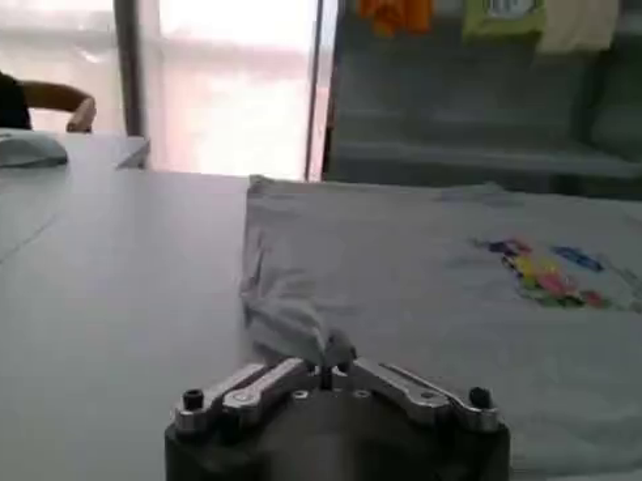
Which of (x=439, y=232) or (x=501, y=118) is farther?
(x=501, y=118)

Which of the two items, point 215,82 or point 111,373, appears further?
point 215,82

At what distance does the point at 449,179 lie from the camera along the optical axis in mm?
1569

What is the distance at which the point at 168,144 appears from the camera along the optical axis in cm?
172.1

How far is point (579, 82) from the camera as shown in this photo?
151.2 cm

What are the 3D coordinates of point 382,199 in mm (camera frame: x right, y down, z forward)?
(83, -57, 601)

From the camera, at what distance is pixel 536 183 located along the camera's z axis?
161.7 cm

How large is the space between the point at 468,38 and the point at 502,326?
93.6 centimetres

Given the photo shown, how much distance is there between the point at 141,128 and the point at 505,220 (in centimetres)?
152.1

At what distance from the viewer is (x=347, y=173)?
1.549m

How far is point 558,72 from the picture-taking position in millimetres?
1492

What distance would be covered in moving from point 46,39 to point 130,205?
148.7 cm

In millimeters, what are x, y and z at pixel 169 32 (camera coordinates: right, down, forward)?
(-555, -761, 1546)

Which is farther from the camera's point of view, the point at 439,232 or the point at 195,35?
the point at 195,35

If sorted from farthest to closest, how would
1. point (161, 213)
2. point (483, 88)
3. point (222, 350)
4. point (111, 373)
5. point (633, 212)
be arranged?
point (483, 88)
point (633, 212)
point (161, 213)
point (222, 350)
point (111, 373)

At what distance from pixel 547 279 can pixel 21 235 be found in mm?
521

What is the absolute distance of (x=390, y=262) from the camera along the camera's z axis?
435 millimetres

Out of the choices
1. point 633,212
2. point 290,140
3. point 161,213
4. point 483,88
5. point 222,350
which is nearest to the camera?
point 222,350

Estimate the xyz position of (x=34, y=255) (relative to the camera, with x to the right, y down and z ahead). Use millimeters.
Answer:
(-263, 14, 379)

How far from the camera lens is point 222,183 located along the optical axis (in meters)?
0.602

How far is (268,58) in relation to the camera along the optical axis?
159.3 cm

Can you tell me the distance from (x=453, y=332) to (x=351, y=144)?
2.873ft

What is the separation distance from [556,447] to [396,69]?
54.54 inches
